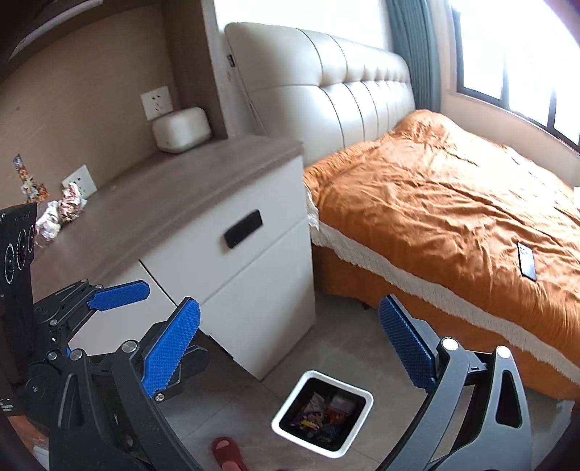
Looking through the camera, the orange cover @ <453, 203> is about 61cm away.
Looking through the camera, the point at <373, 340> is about 82cm away.
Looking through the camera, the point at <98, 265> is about 19cm away.
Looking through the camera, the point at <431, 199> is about 65cm away.
